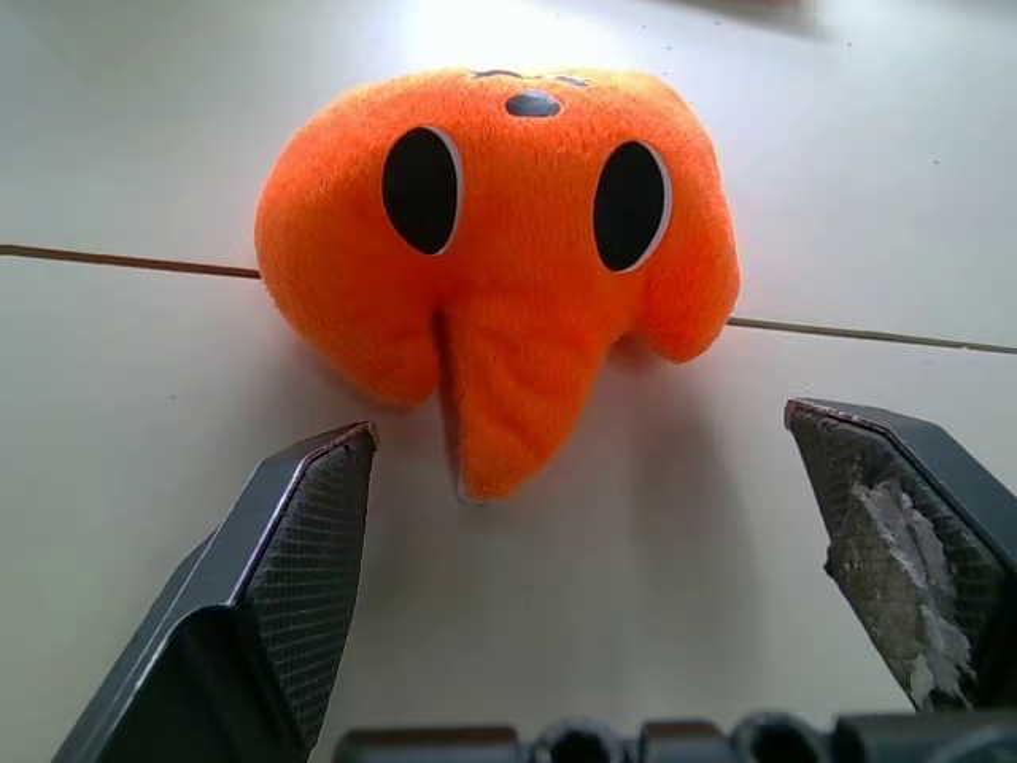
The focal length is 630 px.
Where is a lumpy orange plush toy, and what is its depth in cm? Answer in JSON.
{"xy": [502, 221], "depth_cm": 10.6}
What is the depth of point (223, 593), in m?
0.061
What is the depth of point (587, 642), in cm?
11.7
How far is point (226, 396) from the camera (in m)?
0.127
